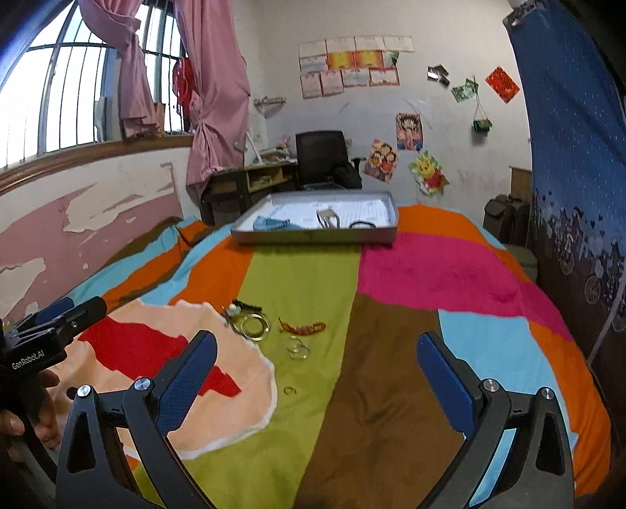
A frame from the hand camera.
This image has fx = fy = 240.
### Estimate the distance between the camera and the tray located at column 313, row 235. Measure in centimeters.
45.2

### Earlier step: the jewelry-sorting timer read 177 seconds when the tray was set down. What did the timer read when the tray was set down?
It read 177 seconds.

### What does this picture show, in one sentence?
It shows a bedroom seen from a gripper held over a brightly colored bed, with pieces of jewelry and a shallow tray on the bed cover.

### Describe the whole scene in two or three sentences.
A bed with a colorful striped cover fills most of the view, with bracelets and other small jewelry lying on it and a shallow grey tray farther back. Behind it are a desk, a black office chair, and a wall with papers and decorations. A barred window with pink curtains is on the left, and a dark blue patterned curtain hangs on the right.

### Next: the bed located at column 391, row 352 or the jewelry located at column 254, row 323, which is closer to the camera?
bed

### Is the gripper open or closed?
The gripper is open.

